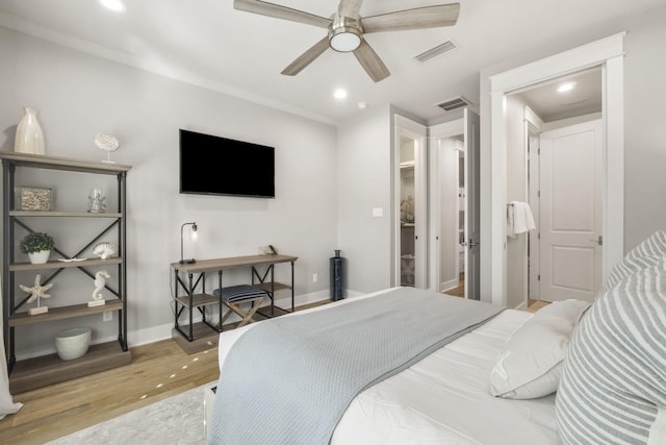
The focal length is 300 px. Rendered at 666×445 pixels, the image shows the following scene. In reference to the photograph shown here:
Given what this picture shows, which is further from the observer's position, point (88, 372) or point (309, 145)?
point (309, 145)

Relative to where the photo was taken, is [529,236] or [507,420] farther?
[529,236]

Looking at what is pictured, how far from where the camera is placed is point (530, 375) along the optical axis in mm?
899

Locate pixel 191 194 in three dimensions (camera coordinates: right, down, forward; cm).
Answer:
(-149, -30, 317)

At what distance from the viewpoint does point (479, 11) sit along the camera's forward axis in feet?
7.18

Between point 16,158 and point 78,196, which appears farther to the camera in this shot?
point 78,196

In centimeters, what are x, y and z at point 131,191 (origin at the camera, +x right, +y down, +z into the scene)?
(-189, -29, 280)

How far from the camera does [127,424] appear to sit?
5.62ft

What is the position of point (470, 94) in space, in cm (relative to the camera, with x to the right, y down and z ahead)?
(164, -152, 355)

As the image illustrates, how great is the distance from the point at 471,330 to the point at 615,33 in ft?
8.49

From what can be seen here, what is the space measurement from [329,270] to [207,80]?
113 inches

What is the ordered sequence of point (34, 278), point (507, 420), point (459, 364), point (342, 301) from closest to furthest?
point (507, 420), point (459, 364), point (342, 301), point (34, 278)

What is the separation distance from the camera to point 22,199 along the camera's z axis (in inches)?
86.3

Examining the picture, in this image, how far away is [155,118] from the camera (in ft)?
9.63

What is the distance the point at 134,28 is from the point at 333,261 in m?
3.28

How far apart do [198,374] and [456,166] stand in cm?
469

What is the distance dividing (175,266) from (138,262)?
332mm

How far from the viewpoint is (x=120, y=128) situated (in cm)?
275

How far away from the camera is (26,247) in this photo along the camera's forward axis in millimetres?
2152

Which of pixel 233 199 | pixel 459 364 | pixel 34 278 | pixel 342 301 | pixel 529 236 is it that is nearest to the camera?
pixel 459 364

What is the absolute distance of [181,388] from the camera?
6.91 feet

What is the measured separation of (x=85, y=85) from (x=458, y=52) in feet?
10.8

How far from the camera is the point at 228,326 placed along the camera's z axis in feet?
10.7
